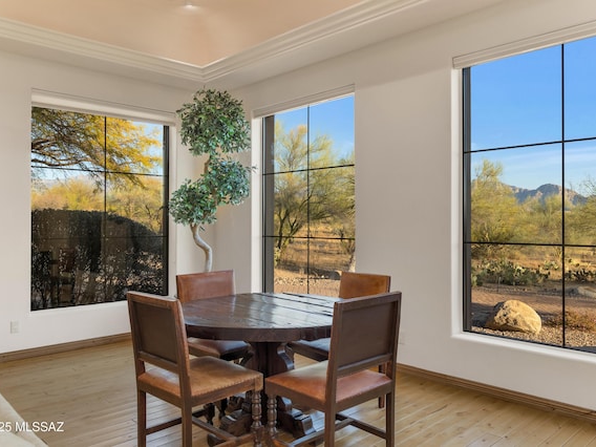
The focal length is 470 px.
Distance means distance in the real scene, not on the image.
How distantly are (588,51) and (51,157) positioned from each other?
4.73 meters

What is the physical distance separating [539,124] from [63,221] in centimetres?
444

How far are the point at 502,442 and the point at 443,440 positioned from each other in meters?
0.33

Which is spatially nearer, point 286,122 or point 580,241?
point 580,241

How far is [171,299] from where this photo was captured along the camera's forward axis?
7.06 feet

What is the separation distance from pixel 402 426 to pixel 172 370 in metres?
1.48

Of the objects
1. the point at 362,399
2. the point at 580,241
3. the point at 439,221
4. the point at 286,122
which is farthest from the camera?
the point at 286,122

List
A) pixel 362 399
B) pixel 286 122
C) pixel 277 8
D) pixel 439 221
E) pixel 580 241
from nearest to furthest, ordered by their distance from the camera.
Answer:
pixel 362 399, pixel 580 241, pixel 439 221, pixel 277 8, pixel 286 122

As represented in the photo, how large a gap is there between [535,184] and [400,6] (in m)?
1.63

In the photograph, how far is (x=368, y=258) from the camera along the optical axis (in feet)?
13.7

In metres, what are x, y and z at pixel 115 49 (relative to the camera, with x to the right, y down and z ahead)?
(-1.74, -1.67, 4.51)

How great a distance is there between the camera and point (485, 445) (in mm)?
2576

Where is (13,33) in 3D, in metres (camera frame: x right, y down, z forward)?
(-2.41, -1.61, 4.00)

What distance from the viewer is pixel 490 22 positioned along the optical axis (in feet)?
11.1

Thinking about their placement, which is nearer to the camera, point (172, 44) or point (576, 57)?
point (576, 57)

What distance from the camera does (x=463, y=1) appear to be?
10.8 ft

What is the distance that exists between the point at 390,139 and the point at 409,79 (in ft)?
1.68

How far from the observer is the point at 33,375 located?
12.9ft

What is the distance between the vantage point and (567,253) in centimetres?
311

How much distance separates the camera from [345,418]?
9.07 ft

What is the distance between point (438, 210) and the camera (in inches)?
144

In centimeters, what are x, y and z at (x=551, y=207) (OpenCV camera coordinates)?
(177, -11, 320)
